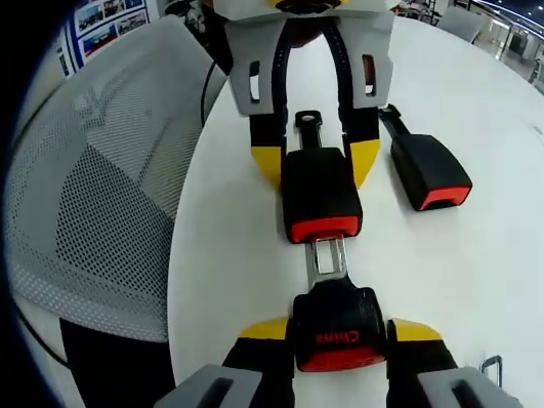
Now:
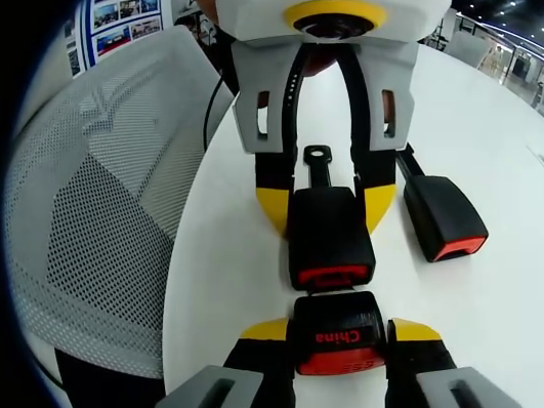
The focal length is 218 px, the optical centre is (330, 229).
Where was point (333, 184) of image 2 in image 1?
[323, 145]
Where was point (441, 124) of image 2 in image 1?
[427, 91]
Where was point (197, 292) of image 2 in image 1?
[200, 253]
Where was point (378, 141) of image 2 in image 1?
[361, 100]
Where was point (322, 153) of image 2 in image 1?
[312, 117]
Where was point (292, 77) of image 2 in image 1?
[280, 48]
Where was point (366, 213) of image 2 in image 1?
[353, 167]
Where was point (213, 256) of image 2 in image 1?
[214, 219]
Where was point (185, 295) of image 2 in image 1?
[189, 257]
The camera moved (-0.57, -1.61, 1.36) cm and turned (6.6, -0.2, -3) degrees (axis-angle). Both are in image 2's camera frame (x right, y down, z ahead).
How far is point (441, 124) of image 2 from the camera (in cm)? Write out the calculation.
In image 1: (427, 91)
Lens distortion: too large to triangulate
Depth by eye ≈ 27.7 cm
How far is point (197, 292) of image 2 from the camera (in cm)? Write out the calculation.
In image 1: (200, 253)
Lens distortion: too large to triangulate
Depth by eye ≈ 13.3 cm
